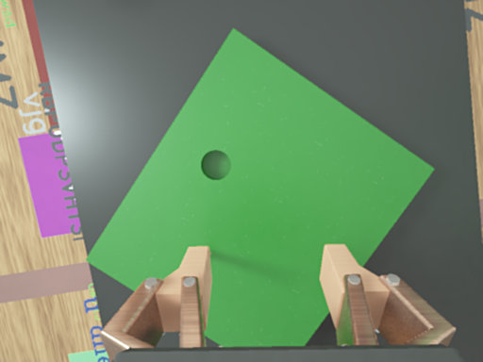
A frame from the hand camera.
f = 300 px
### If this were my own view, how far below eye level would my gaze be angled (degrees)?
84 degrees.

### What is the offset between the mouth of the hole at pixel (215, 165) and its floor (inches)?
0.5 in.

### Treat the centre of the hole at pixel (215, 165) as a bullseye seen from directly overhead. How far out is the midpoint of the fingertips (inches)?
2.1 in.

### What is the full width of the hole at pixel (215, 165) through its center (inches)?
0.9 in.

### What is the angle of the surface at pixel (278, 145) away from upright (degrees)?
90 degrees.

